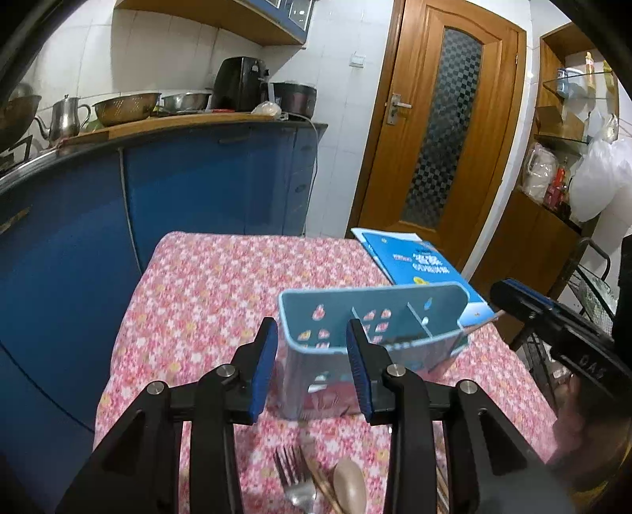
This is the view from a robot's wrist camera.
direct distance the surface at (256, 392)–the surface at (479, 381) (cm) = 31
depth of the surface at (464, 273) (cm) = 145
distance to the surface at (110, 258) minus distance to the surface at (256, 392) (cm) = 28
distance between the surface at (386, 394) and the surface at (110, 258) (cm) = 52
